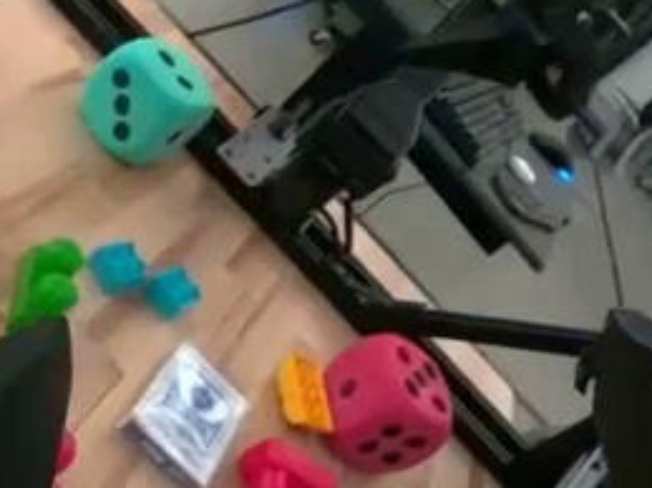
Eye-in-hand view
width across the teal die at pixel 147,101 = 0.106 metres.
